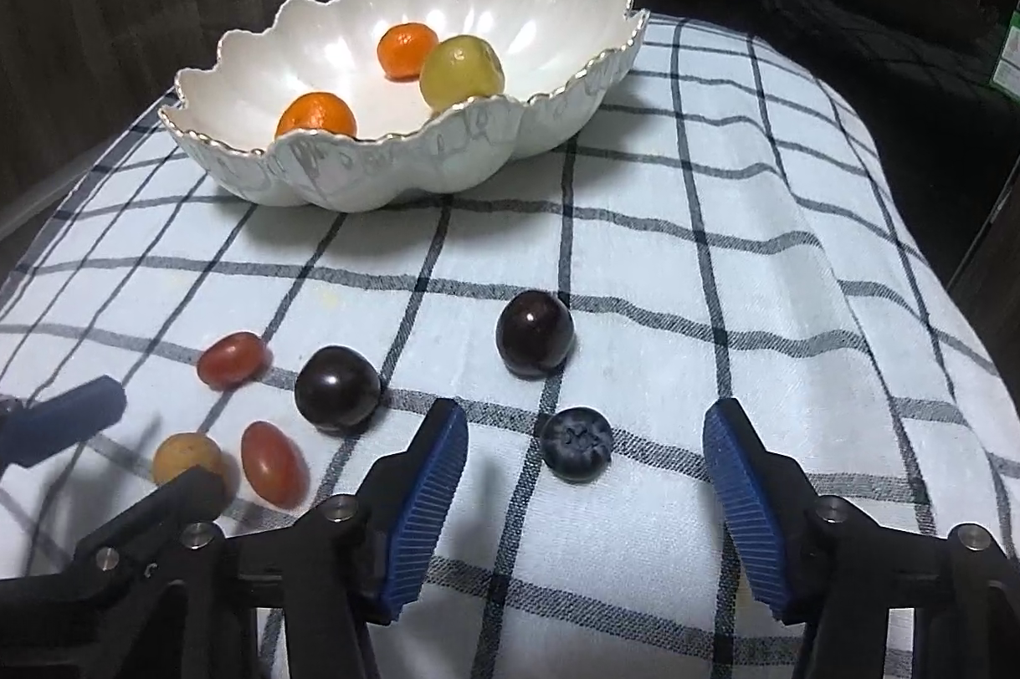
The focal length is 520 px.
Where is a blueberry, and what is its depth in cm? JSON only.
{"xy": [576, 442], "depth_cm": 14.1}
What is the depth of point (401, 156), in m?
0.18
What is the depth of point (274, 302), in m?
0.19
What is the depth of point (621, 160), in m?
0.26
